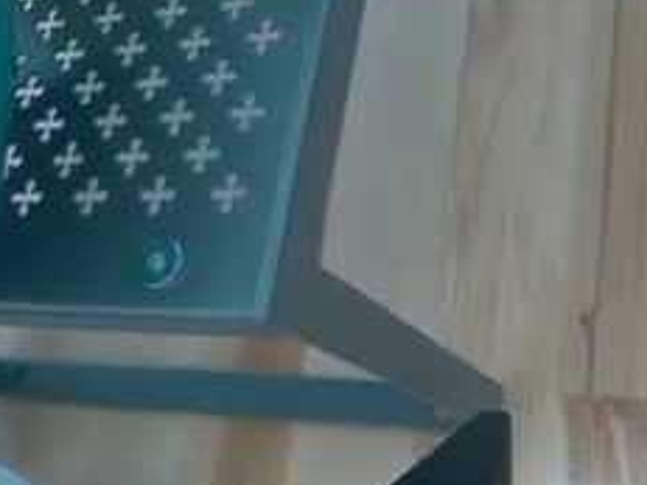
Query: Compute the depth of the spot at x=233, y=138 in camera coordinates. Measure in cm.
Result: Approx. 17.5 cm
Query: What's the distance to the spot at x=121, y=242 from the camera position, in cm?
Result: Approx. 17.9 cm
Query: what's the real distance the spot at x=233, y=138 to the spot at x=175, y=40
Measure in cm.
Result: Approx. 3.0 cm
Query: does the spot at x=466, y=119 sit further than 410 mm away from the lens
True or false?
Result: False
